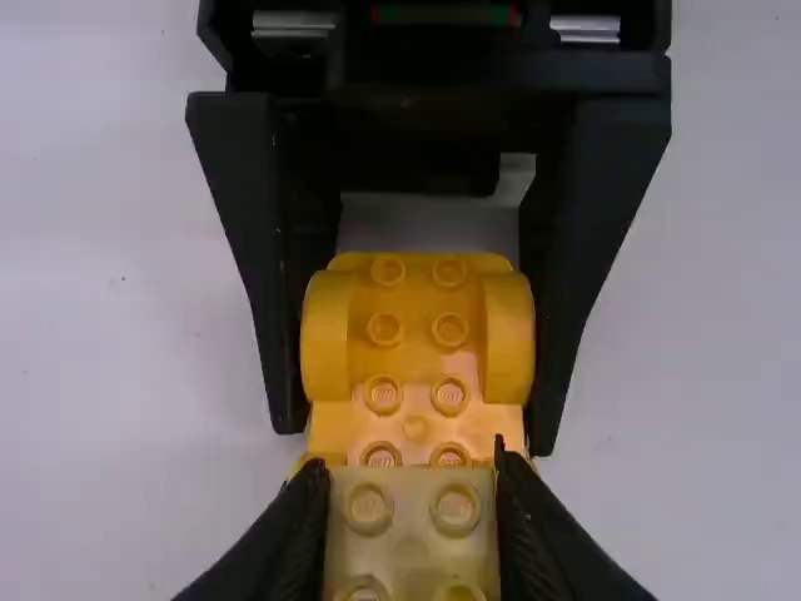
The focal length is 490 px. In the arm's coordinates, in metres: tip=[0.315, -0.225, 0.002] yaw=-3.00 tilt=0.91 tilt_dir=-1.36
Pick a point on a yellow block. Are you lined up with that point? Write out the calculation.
Yellow block: pixel (418, 341)
Going straight down, the gripper lands at: (413, 482)
Error right in the image ≈ 0.001 m
Error up in the image ≈ 0.034 m
Image right, in the arm's axes = (cos(yaw), sin(yaw)) = (cos(-3.00), sin(-3.00)) = (-0.990, -0.141)
Image up, in the arm's axes = (-sin(yaw), cos(yaw)) = (0.141, -0.990)
Move = error right · image right + error up · image up = 0.001 · (-0.990, -0.141) + 0.034 · (0.141, -0.990) = (0.004, -0.034) m
Goal = tip + move = (0.315, -0.225) + (0.004, -0.034) = (0.319, -0.259) m
Distance to move = √(0.004² + (-0.034)²) = 0.034 m
Lined up (within 0.02 m)? 0.034 ≥ 0.02, so no
